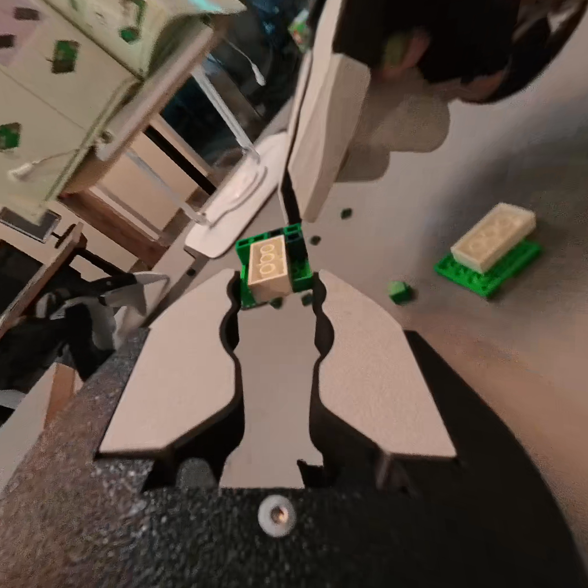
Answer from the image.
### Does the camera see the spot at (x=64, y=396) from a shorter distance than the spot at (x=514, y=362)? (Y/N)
N

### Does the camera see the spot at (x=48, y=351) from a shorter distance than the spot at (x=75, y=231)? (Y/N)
N

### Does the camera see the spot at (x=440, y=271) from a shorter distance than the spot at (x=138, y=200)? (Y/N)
Y

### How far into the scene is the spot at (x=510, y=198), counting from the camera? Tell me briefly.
The spot at (x=510, y=198) appears at a camera distance of 18.3 centimetres.

